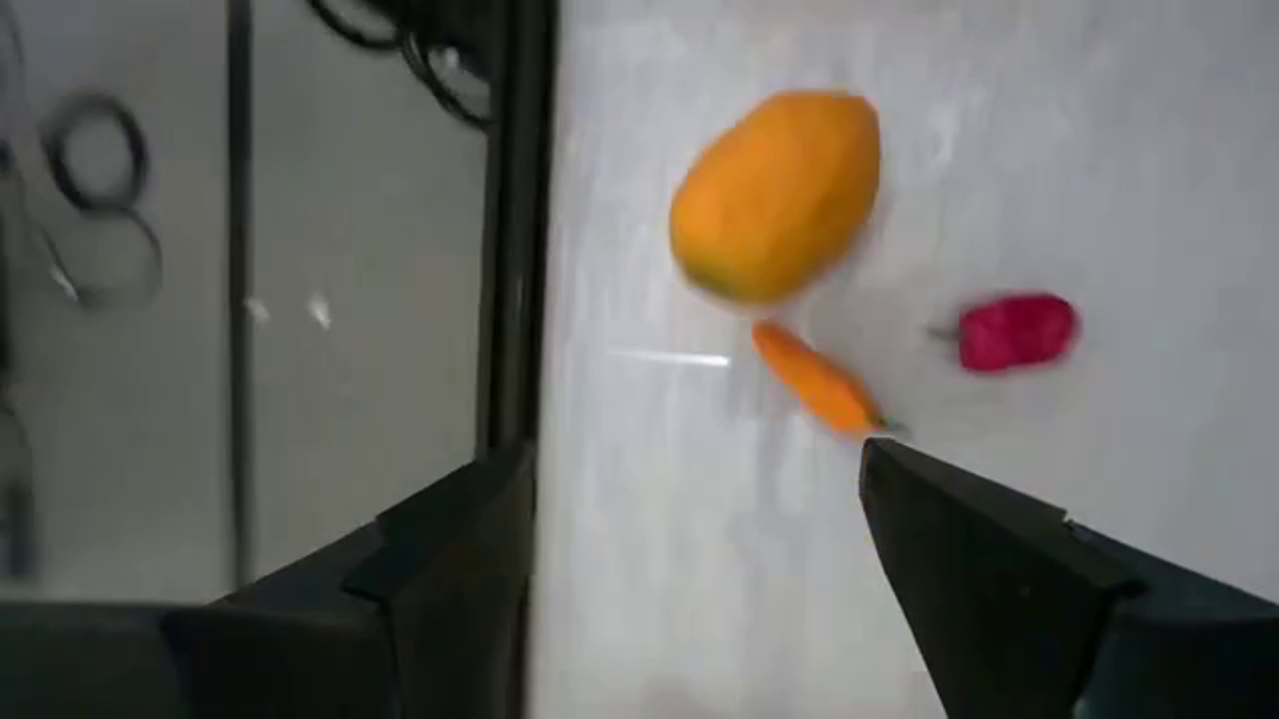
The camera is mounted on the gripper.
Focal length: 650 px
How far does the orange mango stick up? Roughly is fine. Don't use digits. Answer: Five centimetres
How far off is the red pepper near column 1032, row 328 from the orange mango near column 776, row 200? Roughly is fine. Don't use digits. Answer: Eight centimetres
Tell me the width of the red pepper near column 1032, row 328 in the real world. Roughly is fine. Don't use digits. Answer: Two centimetres
